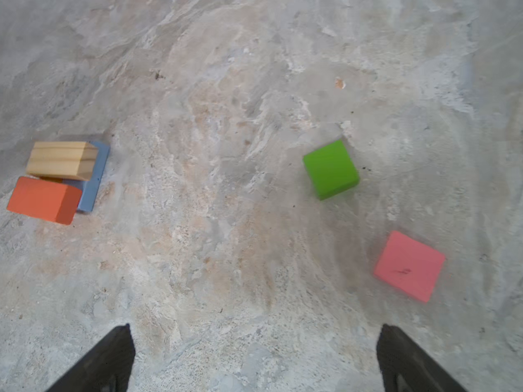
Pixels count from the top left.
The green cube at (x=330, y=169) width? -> 3.0 centimeters
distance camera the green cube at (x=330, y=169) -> Maybe 19.4 centimeters.
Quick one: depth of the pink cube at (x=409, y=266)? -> That's 16.6 centimeters.
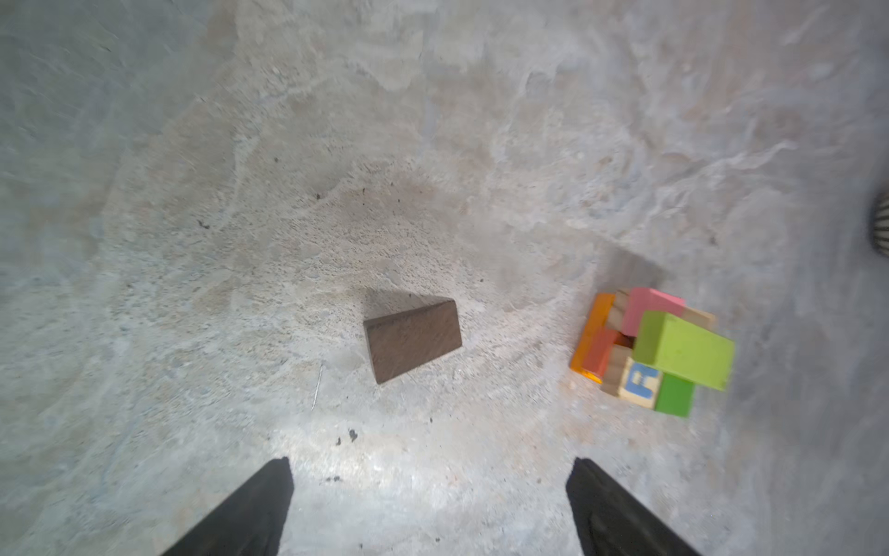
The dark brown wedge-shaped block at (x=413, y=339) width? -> 3.3 centimeters
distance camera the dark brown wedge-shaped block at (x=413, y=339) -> Maybe 19.1 centimeters.
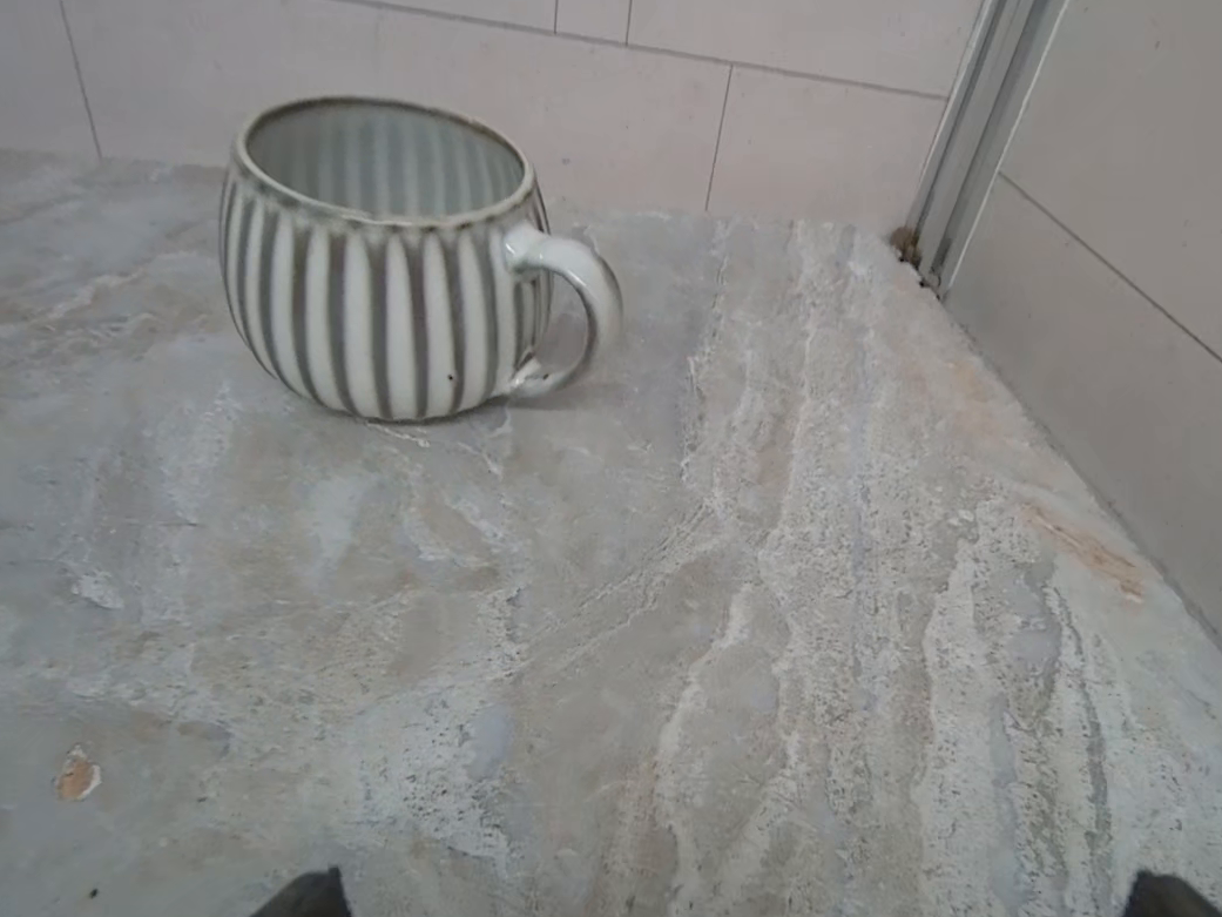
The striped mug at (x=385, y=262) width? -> 11.2 centimeters
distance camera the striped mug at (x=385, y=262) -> Maybe 22.4 centimeters.
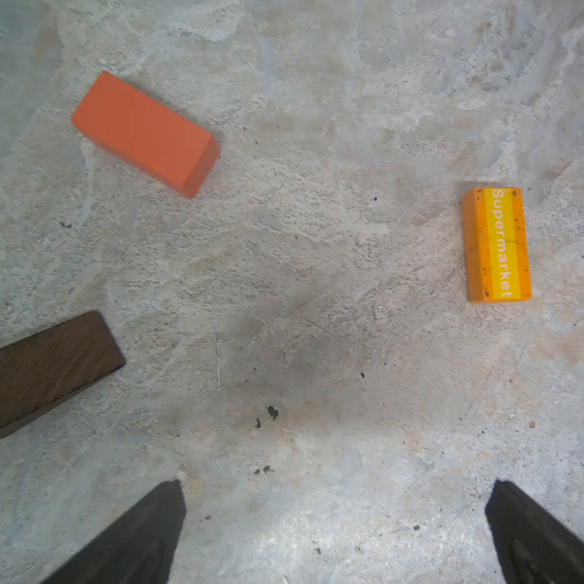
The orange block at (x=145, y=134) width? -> 3.2 centimeters
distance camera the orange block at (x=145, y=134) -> Maybe 15.9 centimeters.
